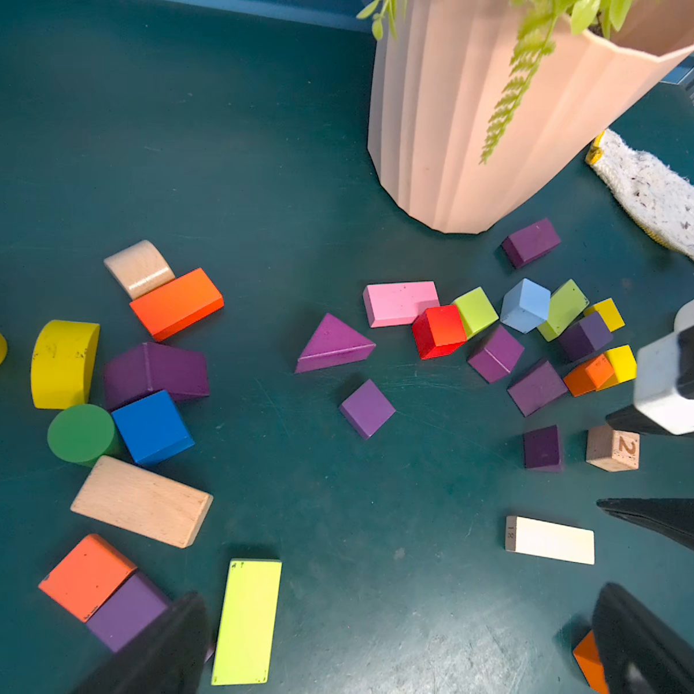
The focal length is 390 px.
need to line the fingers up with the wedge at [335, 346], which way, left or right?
Left
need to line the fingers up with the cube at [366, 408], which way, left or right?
Left
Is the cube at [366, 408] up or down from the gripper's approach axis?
Down
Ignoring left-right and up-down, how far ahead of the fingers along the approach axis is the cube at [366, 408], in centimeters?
17.7 cm
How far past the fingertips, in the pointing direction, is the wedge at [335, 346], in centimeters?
18.6 cm
